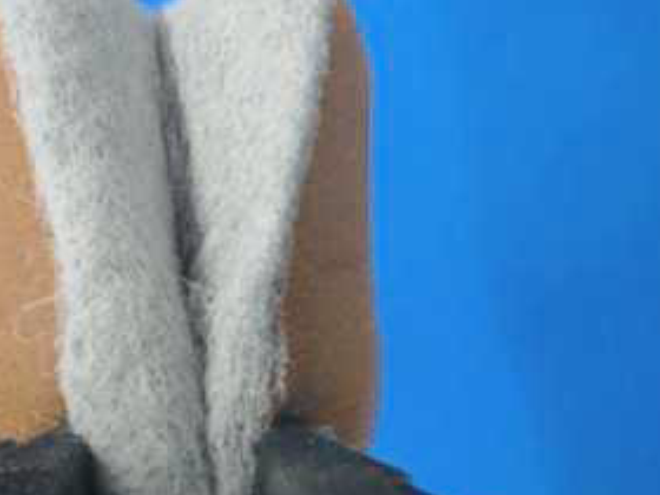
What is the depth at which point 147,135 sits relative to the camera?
0.526 ft

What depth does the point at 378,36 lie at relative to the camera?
362mm

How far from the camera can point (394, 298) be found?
1.079 feet

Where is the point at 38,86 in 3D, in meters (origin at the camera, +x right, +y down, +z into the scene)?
(-0.030, -0.016, 0.156)

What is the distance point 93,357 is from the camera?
0.476ft

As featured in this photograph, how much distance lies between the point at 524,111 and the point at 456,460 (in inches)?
3.43

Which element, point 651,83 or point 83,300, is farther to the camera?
point 651,83

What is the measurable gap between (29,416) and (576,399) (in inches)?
7.39

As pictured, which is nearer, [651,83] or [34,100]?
[34,100]

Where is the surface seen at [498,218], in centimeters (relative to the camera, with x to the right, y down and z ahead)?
(3.7, -0.6, 34.1)

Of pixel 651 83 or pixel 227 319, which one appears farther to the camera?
pixel 651 83

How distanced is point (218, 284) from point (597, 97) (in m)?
0.218

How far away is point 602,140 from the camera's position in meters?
0.353

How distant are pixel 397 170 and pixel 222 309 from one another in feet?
0.639

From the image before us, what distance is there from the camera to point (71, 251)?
0.150 meters

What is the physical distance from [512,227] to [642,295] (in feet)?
0.102

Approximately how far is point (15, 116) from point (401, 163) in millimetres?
196

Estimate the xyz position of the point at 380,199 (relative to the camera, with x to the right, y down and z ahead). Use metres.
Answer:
(0.011, -0.010, 0.341)

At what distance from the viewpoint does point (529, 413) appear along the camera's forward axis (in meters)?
0.318

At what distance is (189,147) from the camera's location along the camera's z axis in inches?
6.43

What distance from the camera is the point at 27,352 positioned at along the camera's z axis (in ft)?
0.500
